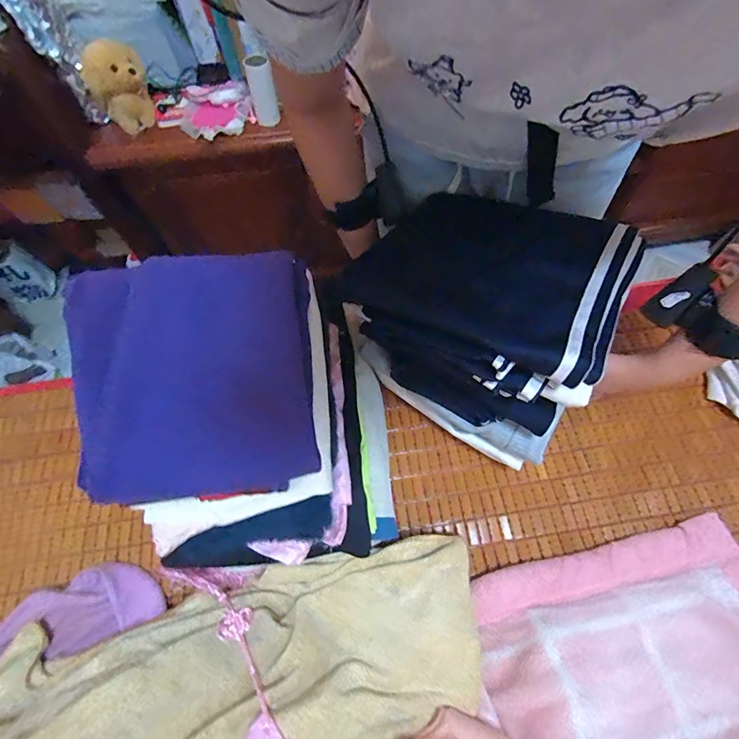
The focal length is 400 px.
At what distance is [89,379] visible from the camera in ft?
1.086

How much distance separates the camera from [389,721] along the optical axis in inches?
14.48

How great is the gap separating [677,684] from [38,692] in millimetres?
652

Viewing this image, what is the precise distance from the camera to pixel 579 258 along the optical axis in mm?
411

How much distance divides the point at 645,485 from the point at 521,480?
0.159 m

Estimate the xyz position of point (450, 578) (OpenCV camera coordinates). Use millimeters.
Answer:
(87, 226, 432)

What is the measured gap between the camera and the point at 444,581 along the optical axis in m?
0.429

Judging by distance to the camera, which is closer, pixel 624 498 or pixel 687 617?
pixel 687 617

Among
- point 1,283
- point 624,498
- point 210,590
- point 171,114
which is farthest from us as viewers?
point 1,283

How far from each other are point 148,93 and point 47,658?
2.896ft

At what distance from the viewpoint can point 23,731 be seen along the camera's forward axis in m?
0.377

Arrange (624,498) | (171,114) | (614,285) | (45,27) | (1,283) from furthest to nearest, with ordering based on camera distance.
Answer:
(1,283) → (171,114) → (45,27) → (624,498) → (614,285)

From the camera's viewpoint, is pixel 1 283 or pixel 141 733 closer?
pixel 141 733

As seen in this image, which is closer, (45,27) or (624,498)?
(624,498)

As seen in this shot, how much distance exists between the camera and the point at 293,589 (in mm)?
448

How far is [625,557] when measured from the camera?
1.561 feet

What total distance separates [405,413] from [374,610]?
0.246 m

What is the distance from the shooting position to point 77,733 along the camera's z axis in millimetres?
352

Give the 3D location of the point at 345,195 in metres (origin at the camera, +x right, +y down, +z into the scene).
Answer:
(-0.029, -0.208, 0.480)

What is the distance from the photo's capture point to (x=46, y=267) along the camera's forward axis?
123.5 centimetres

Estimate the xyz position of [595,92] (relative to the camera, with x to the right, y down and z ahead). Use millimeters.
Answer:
(139, -170, 246)

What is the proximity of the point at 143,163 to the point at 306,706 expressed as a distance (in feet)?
2.849

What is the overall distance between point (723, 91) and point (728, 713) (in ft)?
1.792
